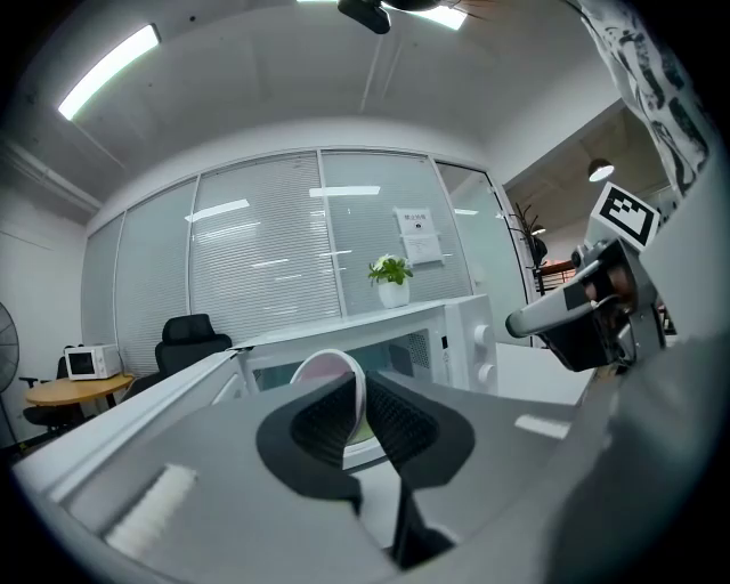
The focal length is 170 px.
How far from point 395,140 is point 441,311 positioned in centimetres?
192.7

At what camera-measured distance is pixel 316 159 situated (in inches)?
48.15

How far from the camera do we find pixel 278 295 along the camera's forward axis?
102.7 cm

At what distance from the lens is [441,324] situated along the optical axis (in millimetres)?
290

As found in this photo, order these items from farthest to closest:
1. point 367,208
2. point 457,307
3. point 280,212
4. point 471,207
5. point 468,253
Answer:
1. point 471,207
2. point 468,253
3. point 367,208
4. point 280,212
5. point 457,307

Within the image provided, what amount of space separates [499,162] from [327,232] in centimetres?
245.8

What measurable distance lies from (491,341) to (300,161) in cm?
166.3

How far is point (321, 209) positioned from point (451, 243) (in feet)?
3.658

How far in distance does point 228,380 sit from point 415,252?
1.324 meters

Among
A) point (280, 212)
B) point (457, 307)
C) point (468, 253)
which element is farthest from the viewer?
point (468, 253)

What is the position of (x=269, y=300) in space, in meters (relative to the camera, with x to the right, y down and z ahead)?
(-0.588, 0.074, 1.011)

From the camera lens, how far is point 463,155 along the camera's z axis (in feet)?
5.364

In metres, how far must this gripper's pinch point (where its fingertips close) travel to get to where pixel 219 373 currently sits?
0.164

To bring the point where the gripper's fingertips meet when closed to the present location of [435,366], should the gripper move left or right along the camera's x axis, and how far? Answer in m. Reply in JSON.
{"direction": "right", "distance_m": 0.122}

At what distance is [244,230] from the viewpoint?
1.028 meters

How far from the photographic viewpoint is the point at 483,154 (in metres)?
1.751

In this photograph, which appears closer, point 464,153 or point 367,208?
point 367,208

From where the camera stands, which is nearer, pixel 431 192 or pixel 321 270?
pixel 321 270

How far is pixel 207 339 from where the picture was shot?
788 mm

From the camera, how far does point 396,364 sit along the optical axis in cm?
42.2

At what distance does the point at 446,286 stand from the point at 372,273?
1.071m

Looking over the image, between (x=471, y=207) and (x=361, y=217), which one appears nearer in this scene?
(x=361, y=217)

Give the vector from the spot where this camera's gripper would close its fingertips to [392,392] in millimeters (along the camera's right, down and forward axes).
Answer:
(7, -1, -32)

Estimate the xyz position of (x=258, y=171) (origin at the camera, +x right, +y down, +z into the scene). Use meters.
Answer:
(-0.841, -0.949, 1.104)

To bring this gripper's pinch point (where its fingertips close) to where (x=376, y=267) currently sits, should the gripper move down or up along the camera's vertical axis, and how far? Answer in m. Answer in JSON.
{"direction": "up", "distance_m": 0.111}

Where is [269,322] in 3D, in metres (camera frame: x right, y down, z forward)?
(-0.583, 0.209, 0.994)

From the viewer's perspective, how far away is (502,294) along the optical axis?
1.530 m
